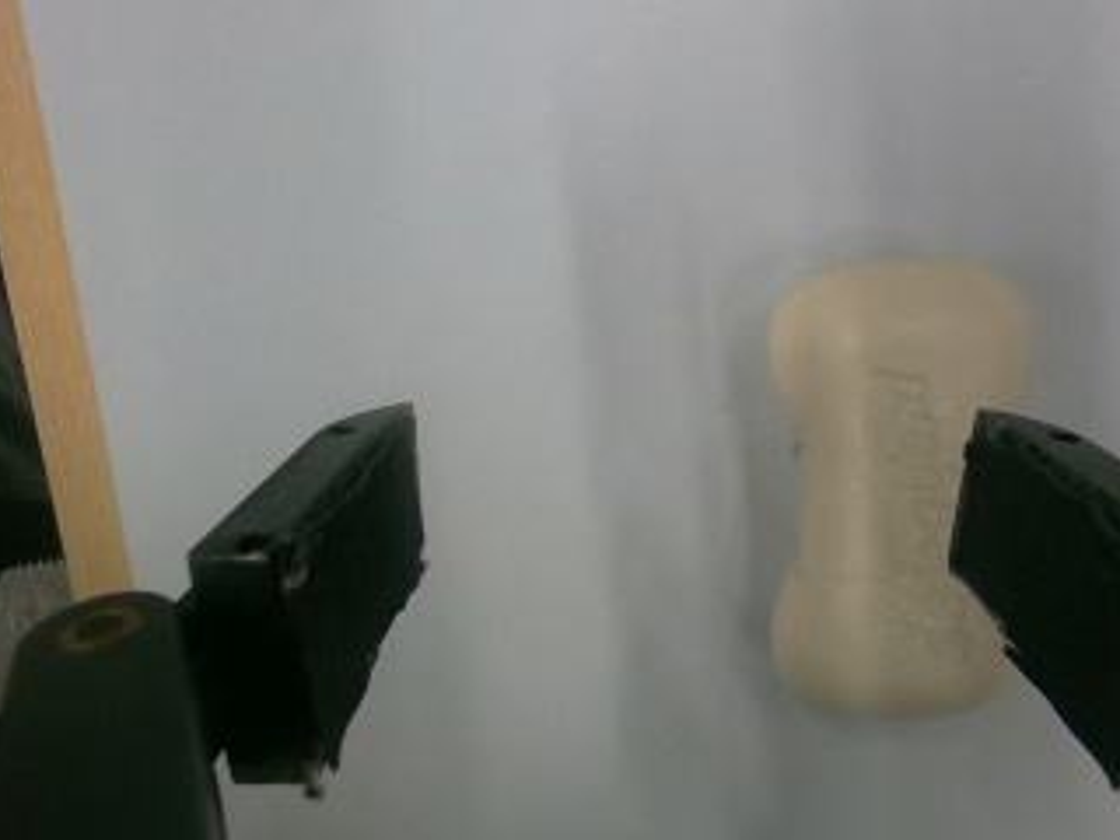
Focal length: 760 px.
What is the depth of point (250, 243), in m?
0.169
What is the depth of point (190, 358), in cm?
17.4
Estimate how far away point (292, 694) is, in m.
0.068
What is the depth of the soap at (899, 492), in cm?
14.9
